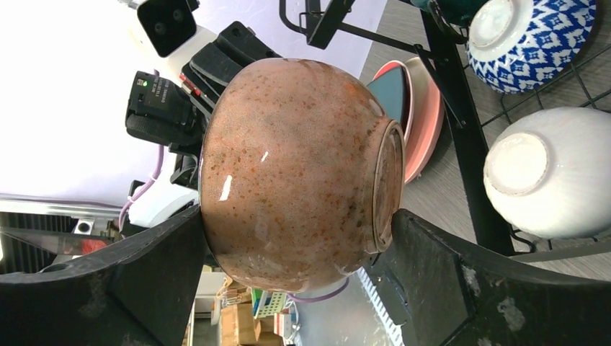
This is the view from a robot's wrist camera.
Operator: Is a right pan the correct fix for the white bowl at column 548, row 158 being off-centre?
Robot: Yes
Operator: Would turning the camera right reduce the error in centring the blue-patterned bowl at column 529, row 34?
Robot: Yes
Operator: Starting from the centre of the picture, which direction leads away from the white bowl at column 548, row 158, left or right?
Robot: Left
